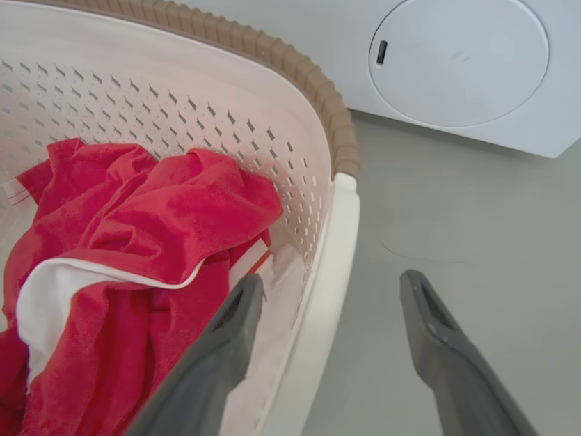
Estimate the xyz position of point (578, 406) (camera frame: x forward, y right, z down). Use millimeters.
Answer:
(223, 222, 145)

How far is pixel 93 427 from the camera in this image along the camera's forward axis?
18.7 centimetres

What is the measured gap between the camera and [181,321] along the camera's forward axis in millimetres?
202

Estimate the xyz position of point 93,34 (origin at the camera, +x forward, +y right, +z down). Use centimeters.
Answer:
(19.3, -10.2, -9.5)

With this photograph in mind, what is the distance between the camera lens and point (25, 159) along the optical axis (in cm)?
25.8

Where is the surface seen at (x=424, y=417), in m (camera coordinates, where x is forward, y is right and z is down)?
(0.210, 0.090, 0.135)

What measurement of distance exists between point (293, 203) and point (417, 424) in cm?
17.2

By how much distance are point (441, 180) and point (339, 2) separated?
169 millimetres

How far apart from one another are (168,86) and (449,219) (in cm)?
24.0

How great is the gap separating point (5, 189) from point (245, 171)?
170mm

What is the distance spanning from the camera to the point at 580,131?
10.16 inches

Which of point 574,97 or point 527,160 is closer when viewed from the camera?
point 574,97

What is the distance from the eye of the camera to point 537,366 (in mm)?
238

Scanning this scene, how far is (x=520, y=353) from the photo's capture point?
243 millimetres

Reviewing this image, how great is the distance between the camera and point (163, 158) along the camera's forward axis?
0.783 ft

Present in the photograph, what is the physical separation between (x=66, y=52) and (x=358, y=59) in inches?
7.55

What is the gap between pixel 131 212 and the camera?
20.3 cm

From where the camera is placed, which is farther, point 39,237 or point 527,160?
point 527,160

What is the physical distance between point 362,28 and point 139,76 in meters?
0.152

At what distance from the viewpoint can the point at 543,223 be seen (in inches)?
11.28
